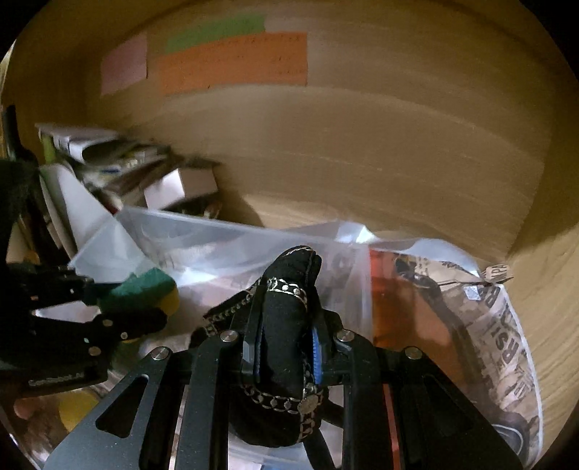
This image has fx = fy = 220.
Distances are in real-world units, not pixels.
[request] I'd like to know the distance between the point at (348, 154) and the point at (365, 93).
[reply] Around 6.9 cm
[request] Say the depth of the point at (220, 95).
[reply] Around 21.6 cm
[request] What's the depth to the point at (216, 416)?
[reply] Around 4.2 cm
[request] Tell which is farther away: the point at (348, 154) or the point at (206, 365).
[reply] The point at (348, 154)
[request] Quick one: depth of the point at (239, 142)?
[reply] Around 24.8 cm
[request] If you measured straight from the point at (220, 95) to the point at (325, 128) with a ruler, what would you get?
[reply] Around 12.9 cm
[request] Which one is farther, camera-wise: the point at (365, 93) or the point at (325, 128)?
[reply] The point at (325, 128)
